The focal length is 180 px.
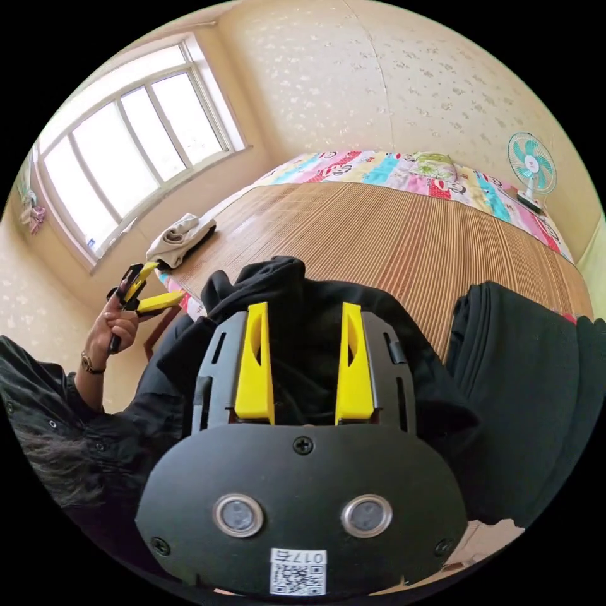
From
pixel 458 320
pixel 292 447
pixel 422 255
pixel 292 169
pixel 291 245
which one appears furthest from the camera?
pixel 292 169

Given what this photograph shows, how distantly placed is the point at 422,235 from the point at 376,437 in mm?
475

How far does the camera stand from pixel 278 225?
53.5 centimetres

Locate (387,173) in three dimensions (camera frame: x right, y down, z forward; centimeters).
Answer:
(40.2, -64.3, 62.5)

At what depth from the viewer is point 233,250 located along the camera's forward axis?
20.51 inches

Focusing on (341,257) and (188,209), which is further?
(188,209)

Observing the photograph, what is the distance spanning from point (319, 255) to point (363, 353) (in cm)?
35.5

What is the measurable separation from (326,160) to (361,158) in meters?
0.245

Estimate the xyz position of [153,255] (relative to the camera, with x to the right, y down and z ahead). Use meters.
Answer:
(-0.585, -0.211, 0.517)

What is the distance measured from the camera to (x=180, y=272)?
552 millimetres

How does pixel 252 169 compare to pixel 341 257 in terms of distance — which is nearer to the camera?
pixel 341 257

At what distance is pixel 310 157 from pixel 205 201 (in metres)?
0.905

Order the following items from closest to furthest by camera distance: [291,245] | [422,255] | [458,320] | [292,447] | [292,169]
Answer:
[292,447] < [458,320] < [422,255] < [291,245] < [292,169]

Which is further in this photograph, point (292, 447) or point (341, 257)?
point (341, 257)

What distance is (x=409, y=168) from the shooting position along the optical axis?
628 millimetres

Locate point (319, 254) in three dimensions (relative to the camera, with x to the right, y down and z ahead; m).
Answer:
(0.038, -0.132, 0.405)

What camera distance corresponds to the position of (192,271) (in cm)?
52.6

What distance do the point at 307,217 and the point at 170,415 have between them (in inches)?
24.78

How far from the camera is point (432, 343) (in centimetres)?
22.9

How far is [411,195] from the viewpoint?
47.4 cm

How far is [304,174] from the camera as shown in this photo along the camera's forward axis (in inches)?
32.35

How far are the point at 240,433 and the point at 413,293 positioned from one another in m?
0.333

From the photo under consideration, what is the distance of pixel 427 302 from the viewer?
26.6cm
